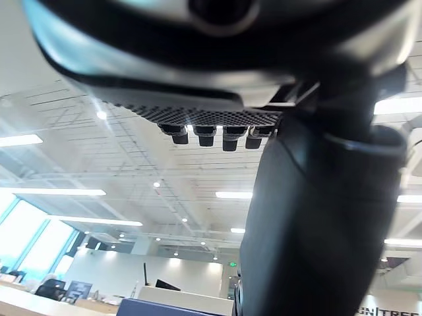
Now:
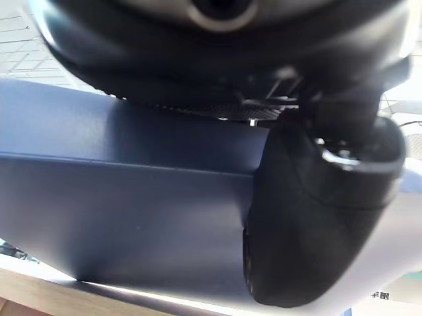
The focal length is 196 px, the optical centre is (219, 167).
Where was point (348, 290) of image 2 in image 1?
out of view
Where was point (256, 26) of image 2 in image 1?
on the gripper
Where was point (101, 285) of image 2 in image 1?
out of view
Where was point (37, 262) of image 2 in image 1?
out of view
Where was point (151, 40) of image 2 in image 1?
on the gripper
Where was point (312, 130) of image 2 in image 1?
on the gripper
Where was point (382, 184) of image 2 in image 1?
on the gripper
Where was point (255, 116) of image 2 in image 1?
on the gripper
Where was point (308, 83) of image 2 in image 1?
on the gripper
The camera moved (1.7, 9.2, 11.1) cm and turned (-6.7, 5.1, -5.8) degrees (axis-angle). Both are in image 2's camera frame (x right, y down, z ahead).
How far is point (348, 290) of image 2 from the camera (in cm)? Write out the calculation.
In image 1: out of view, so can't triangulate
Depth by eye: about 10.1 cm
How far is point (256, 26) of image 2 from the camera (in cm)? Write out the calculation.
In image 1: it moves with the camera, so can't triangulate
Depth by eye: about 4.0 cm
